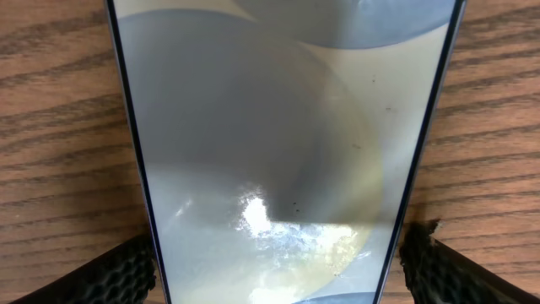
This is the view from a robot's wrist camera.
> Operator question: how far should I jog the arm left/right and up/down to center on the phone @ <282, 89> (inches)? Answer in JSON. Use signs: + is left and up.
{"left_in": -0.1, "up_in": 2.2}
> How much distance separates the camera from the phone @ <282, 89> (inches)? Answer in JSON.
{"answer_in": 2.6}
